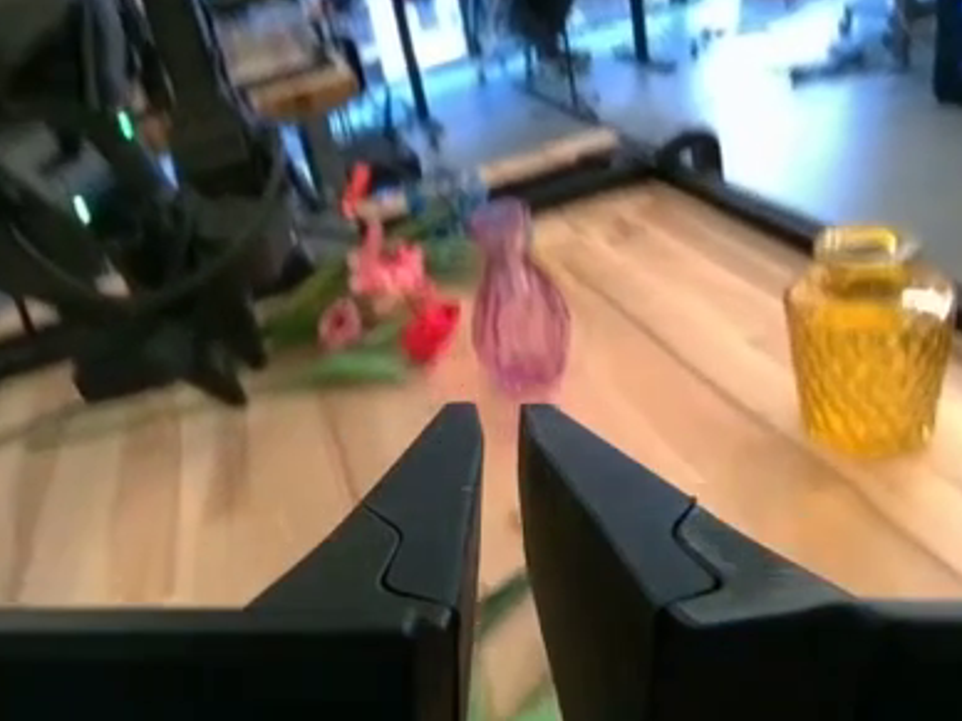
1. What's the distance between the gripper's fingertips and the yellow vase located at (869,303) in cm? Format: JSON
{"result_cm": 30.5}
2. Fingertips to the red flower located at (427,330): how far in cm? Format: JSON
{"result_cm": 44.0}
